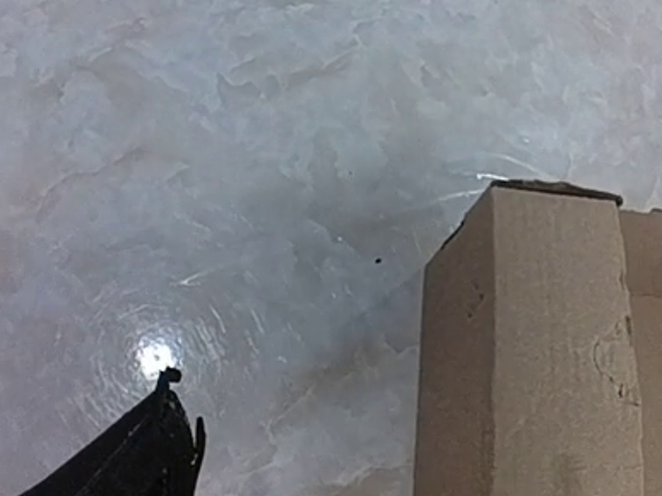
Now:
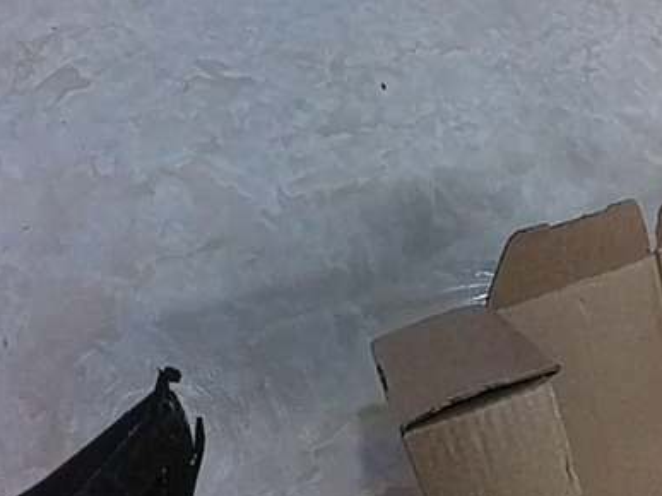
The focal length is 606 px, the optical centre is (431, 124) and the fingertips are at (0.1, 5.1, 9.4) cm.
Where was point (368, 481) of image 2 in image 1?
[345, 461]
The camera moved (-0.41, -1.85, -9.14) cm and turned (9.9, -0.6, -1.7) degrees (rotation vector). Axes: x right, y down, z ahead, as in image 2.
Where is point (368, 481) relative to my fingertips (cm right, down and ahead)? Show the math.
In image 1: (345, 461)
Lens distortion: too large to triangulate
Depth ≈ 28.5 cm
Right of the camera ≈ -3.4 cm
Down from the camera ≈ 19.2 cm
From the fingertips = (right, down, depth) − fingertips = (-3.4, 19.2, 28.5) − (0.1, 5.1, 9.4) = (-3.5, 14.1, 19.1) cm
If I closed now, would that point be between the fingertips? no
